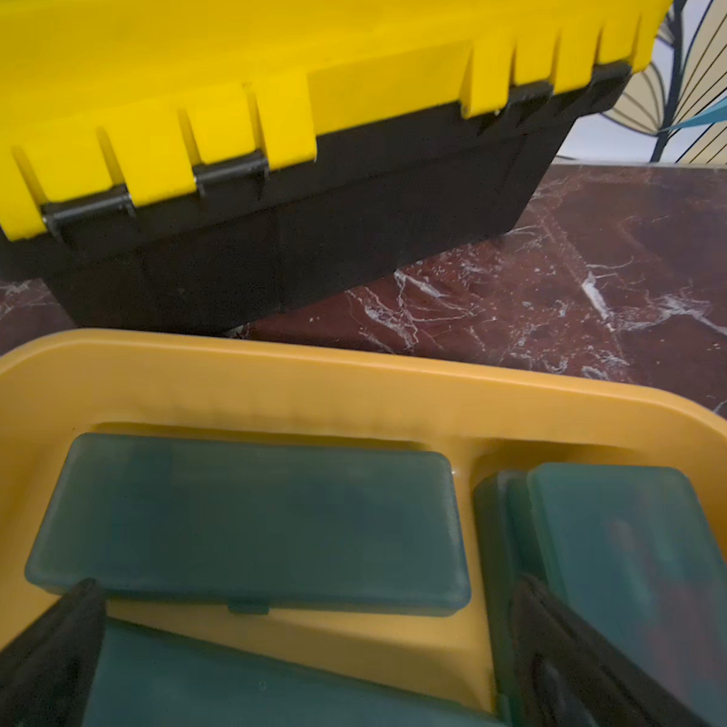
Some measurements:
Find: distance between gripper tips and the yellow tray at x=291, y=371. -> Roughly 4.3 in.
